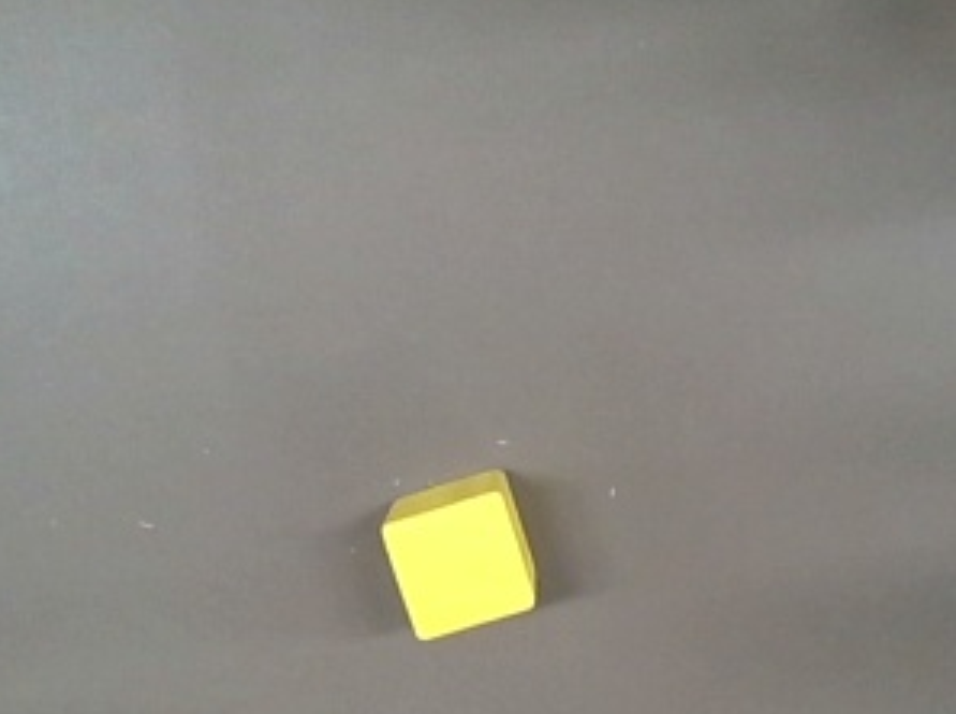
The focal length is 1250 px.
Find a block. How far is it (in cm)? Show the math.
Position in the image: (461, 554)
Edge pixels: (395, 575), (527, 535)
Size in pixels = sqrt((527 - 395)^2 + (575 - 535)^2) = 138 px
Real size: about 5.3 cm
Depth = focal length * real size / size in pixels = 1250 * 5.3 / 138 = 48.0 cm
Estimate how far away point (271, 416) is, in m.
0.525
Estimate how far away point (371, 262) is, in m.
0.513
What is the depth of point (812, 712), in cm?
54.0
